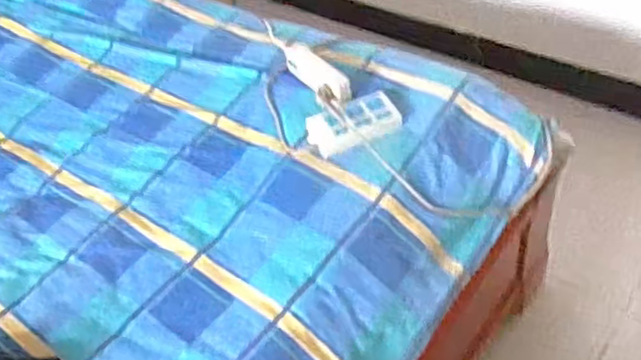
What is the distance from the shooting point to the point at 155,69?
1.345m

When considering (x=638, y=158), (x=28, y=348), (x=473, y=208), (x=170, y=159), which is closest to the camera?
(x=28, y=348)

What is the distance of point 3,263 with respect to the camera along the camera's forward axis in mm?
1056

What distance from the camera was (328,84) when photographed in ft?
3.747

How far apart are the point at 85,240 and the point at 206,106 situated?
13.76 inches

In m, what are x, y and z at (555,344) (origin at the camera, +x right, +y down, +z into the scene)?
(0.503, 0.353, 1.365)

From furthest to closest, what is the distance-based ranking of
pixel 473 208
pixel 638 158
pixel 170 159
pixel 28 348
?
pixel 638 158 → pixel 170 159 → pixel 473 208 → pixel 28 348

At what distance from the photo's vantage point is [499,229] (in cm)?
104.2

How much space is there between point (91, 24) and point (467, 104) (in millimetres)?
949

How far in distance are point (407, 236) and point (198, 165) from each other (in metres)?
0.393

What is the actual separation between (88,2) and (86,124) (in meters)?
0.484

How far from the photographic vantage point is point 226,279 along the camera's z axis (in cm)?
97.7

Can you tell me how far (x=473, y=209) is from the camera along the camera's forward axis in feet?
3.399

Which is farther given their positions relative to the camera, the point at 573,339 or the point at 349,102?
the point at 573,339

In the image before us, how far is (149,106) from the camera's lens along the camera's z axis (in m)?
1.250

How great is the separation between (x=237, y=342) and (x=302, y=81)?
1.748 ft

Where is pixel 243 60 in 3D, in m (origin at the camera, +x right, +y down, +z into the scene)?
(-0.156, -0.241, 1.285)

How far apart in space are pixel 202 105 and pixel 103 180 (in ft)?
0.774

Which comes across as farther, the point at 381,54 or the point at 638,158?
the point at 638,158

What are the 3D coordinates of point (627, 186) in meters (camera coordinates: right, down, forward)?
(0.735, 0.015, 1.522)

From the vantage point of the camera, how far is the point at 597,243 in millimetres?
1466

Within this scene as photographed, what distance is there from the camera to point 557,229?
1.471m

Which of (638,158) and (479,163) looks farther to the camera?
(638,158)
